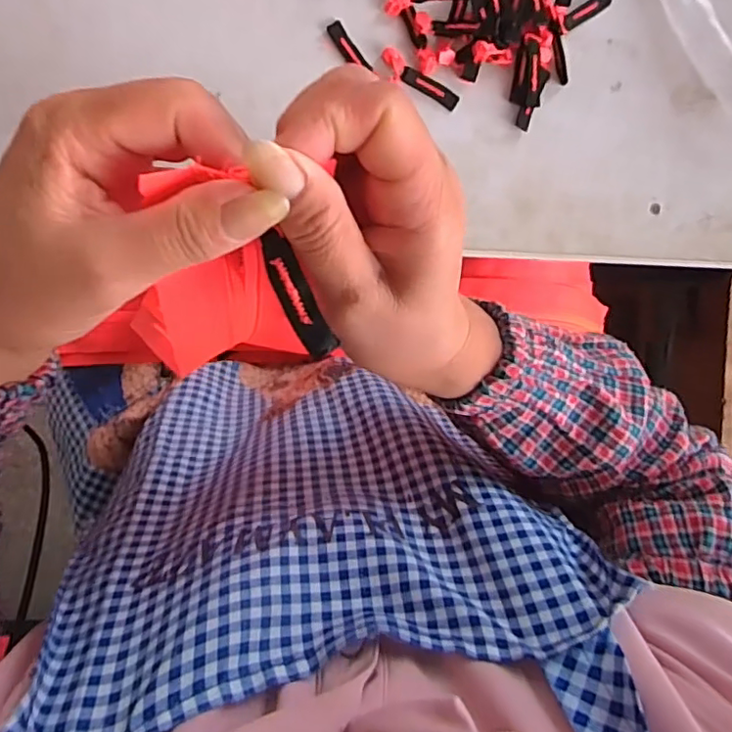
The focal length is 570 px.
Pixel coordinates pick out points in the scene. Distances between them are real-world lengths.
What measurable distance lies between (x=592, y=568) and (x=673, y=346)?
2.168 feet

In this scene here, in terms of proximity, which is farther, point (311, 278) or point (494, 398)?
point (494, 398)

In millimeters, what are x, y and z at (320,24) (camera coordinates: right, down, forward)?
(-34, -253, 421)

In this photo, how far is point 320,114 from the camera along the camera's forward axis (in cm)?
17.0

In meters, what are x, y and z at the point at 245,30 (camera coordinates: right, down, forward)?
(-0.090, -0.249, 0.422)

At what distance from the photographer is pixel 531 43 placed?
417 millimetres

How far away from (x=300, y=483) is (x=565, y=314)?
354 millimetres

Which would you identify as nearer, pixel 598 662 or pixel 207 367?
pixel 598 662

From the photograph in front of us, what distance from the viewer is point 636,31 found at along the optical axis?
0.435 m

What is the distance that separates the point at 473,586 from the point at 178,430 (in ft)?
0.770

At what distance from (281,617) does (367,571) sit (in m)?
0.044

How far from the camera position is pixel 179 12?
418mm

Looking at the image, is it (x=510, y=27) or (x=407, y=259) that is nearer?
(x=407, y=259)

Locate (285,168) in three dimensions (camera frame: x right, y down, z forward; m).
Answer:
(-0.024, -0.059, 0.170)

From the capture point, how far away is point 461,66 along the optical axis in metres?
0.425

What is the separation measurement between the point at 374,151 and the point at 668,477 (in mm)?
240

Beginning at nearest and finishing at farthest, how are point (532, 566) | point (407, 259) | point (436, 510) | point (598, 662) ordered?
point (407, 259) → point (598, 662) → point (532, 566) → point (436, 510)

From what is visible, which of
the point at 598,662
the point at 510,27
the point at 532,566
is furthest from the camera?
the point at 510,27

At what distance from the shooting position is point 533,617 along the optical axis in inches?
9.40

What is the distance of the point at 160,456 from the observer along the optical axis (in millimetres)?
370

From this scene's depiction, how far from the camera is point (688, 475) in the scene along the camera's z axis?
1.001 feet

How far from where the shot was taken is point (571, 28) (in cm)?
42.9

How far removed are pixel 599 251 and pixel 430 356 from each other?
293 mm
